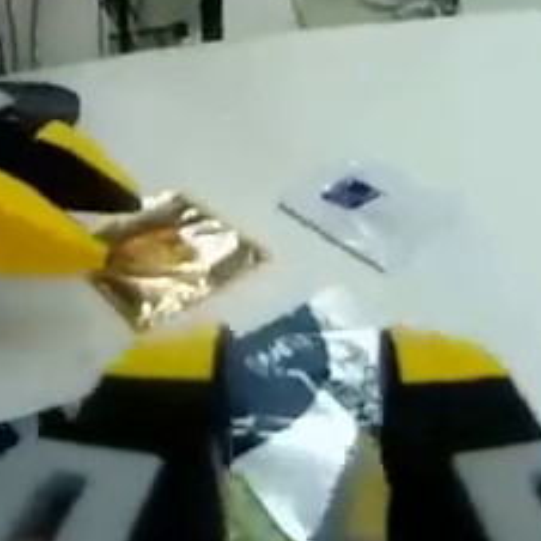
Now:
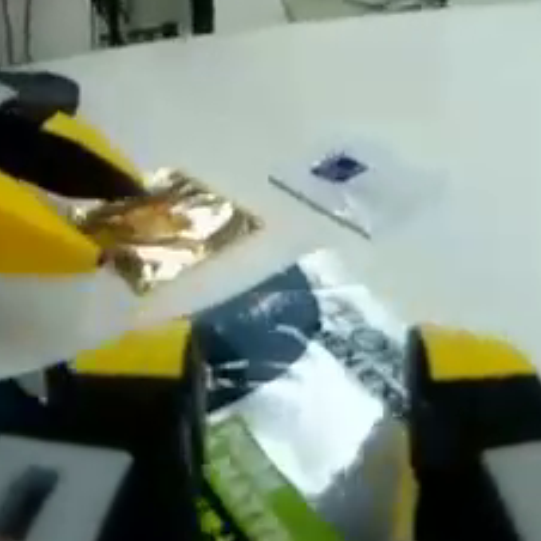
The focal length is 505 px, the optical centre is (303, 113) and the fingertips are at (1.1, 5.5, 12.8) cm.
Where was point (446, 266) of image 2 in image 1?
[462, 304]
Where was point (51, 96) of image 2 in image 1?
[51, 107]
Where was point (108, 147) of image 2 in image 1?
[107, 161]
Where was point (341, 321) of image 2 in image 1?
[351, 369]
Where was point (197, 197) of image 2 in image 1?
[201, 224]
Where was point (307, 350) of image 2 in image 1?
[316, 400]
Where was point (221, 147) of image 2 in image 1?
[226, 167]
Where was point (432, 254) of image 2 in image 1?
[447, 291]
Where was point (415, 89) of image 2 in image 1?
[428, 104]
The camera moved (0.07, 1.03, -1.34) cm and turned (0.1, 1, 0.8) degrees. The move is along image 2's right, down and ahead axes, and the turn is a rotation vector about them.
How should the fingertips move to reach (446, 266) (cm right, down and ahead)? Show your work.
In image 1: (462, 304)
Lens distortion: too large to triangulate
Depth ≈ 18.5 cm
Right of the camera ≈ 5.6 cm
Down from the camera ≈ 6.0 cm
From the fingertips = (right, down, depth) - fingertips = (5.6, 6.0, 18.5) - (1.1, 5.5, 12.8) = (4.5, 0.5, 5.7) cm
Between the fingers? no
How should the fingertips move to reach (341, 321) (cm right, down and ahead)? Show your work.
In image 1: (351, 369)
Lens distortion: too large to triangulate
Depth ≈ 15.4 cm
Right of the camera ≈ 1.2 cm
Down from the camera ≈ 6.8 cm
From the fingertips = (right, down, depth) - fingertips = (1.2, 6.8, 15.4) - (1.1, 5.5, 12.8) = (0.1, 1.3, 2.6) cm
Between the fingers? no
